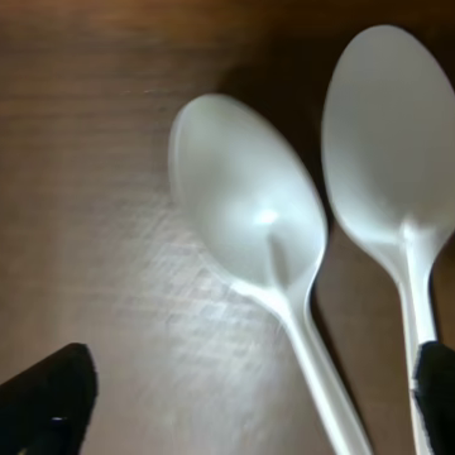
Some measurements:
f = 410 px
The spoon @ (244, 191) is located 0.055 metres from the end effector's fingertips.
